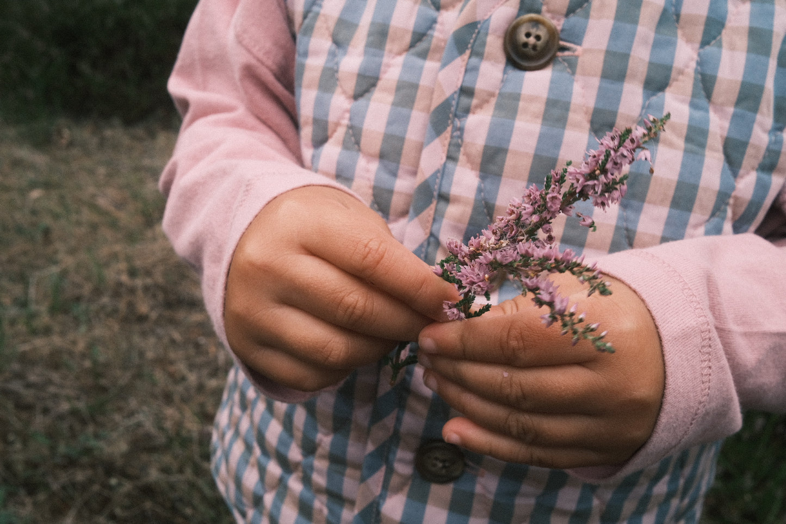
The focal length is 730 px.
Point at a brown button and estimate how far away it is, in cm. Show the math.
Pixel: (531, 42)
Edges: (517, 67), (546, 18)
Size in pixels = √((546 − 517)² + (67 − 18)²) = 57 px
Physical size ≈ 1.9 cm
Depth = focal length × physical size ÷ size in pixels = 730 × 1.9 ÷ 57 = 24.3 cm
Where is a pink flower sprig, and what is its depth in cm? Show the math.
Pixel: (537, 239)
Edges: (393, 381), (669, 114)
Size in pixels = √((669 − 393)² + (381 − 114)²) = 384 px
Physical size ≈ 9.3 cm
Depth = focal length × physical size ÷ size in pixels = 730 × 9.3 ÷ 384 = 17.7 cm
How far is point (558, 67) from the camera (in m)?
0.242
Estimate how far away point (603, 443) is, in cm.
21.2
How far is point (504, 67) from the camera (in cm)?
24.4
